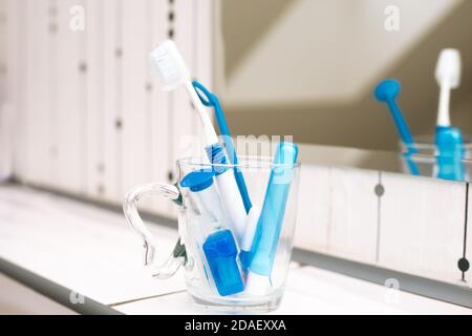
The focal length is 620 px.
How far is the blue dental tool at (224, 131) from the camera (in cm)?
60.0
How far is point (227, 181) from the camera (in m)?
0.571
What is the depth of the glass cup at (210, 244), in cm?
56.0
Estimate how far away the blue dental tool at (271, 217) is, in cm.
54.6
